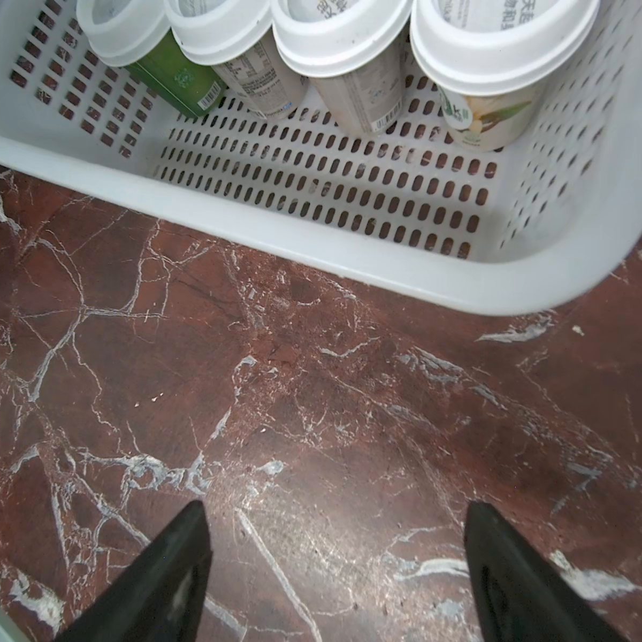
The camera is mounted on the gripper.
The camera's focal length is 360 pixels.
Closer to the TCP: the basket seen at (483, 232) or the yogurt cup seen at (223, 30)? Tell me briefly.
The basket — that one's closer.

Along the gripper's forward direction, how far do the fingertips have left to the white lid seen at (480, 63)? Measure in inches. Tell me briefly.
4.2 inches ahead.

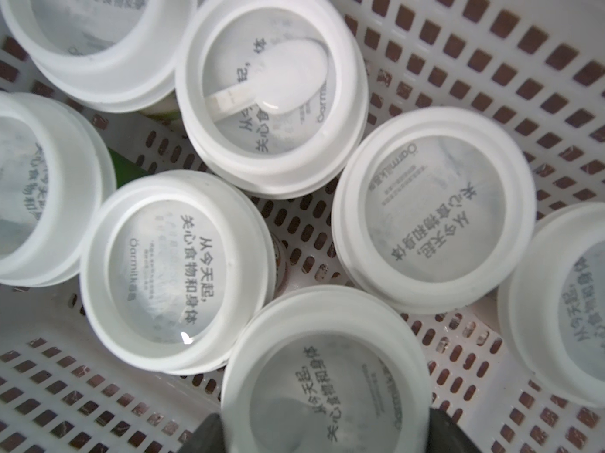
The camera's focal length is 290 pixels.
Closer to the TCP: the white lid seen at (433, 200) or the yogurt cup seen at (15, 167)? Tell me briefly.
The white lid — that one's closer.

Along the gripper's forward direction, how far do the fingertips have left to the white spoon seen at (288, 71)? Measure in inches. Tell me briefly.
2.4 inches ahead.

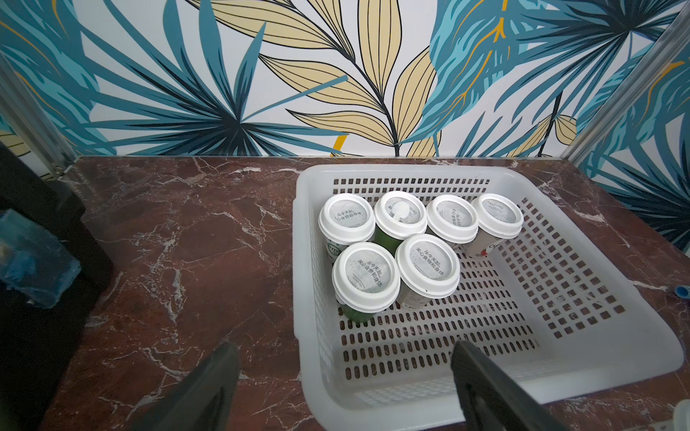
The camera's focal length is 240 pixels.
Closer to the TCP: the yogurt cup seen at (427, 261) or the pale grey-white perforated plastic basket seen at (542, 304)? Tell me briefly.
The yogurt cup — that one's closer.

